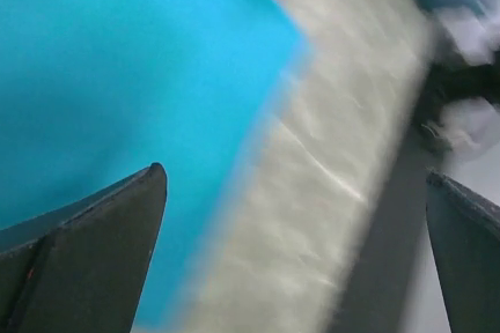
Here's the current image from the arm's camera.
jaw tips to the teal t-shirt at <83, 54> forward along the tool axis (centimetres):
10.1
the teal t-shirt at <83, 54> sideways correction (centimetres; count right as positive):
-11.8
